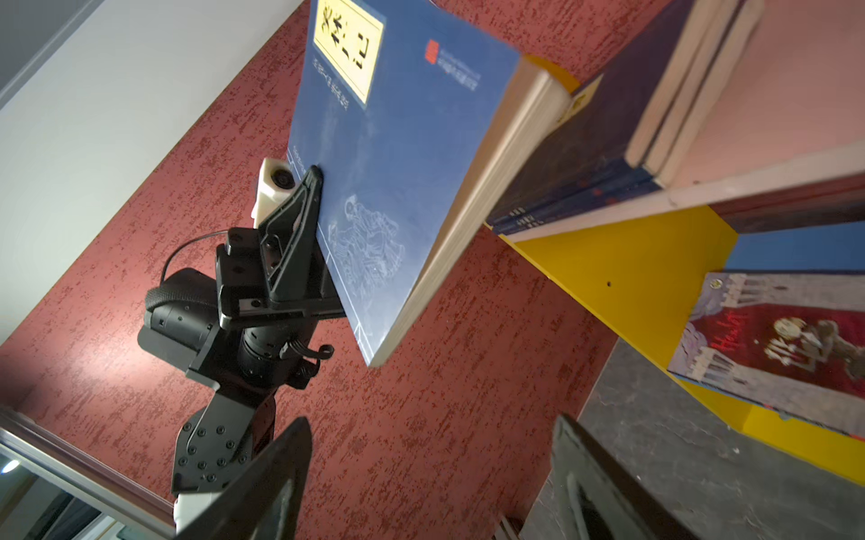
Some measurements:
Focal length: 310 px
Which answer, left or right, is the true side of the gripper where the book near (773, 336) sits in the camera view?
[A] left
[B] right

B

To centre the book in the next shot, should the wrist yaw right or left?
[A] left
[B] right

B

